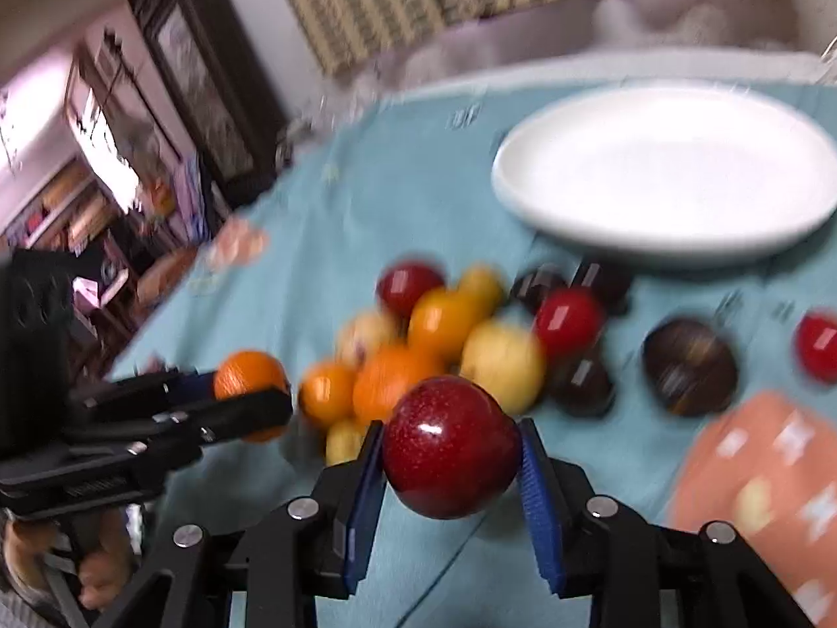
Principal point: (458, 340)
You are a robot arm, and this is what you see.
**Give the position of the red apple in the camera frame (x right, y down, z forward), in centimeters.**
(-0.1, 3.0, 9.8)

